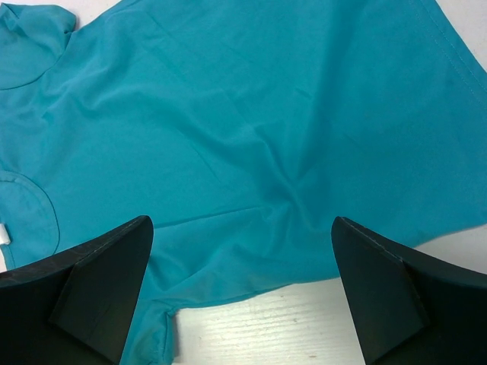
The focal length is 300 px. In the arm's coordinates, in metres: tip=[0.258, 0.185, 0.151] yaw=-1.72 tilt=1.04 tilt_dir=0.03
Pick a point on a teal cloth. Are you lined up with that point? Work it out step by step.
Teal cloth: at (244, 123)
Spot straight below the gripper: (282, 223)
Error right in the image: about -0.038 m
Error up in the image: about 0.104 m
Image right, in the arm's axes = (cos(yaw), sin(yaw)) = (cos(-1.72), sin(-1.72)) = (-0.149, -0.989)
Image up, in the arm's axes = (-sin(yaw), cos(yaw)) = (0.989, -0.149)
Move = error right * image right + error up * image up = -0.038 * (-0.149, -0.989) + 0.104 * (0.989, -0.149) = (0.109, 0.022) m
New position = tip + move = (0.258, 0.185) + (0.109, 0.022) = (0.367, 0.207) m
Length of the move = sqrt(0.109^2 + 0.022^2) = 0.111 m
Lined up (within 0.02 m)? 0.111 >= 0.02, so no
